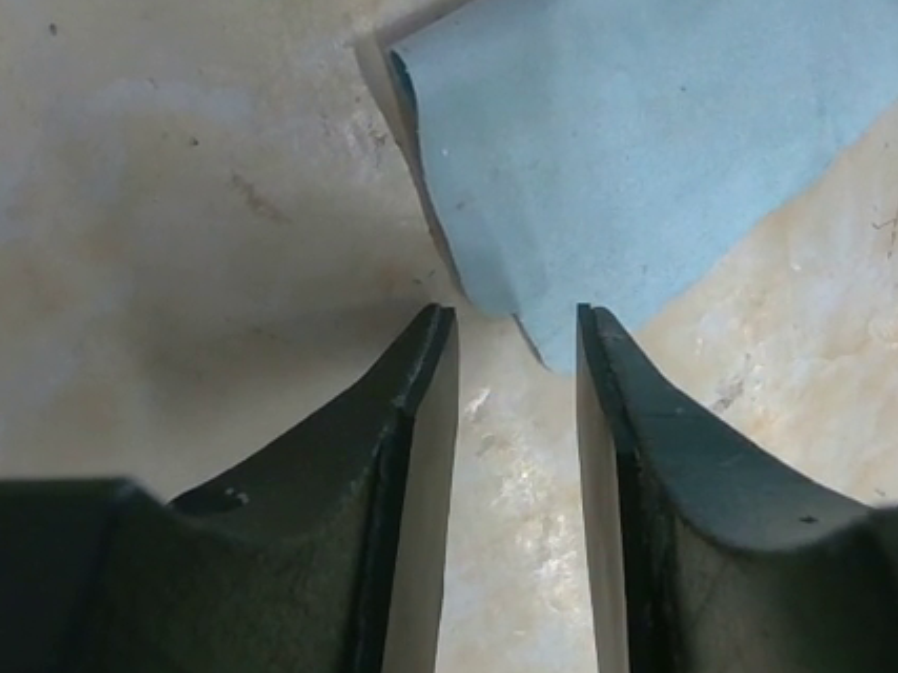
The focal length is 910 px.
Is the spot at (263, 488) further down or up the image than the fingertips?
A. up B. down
B
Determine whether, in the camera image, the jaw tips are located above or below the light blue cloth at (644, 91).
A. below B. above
A
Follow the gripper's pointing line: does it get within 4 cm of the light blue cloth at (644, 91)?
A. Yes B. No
A
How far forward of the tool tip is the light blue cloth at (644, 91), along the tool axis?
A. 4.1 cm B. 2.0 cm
A
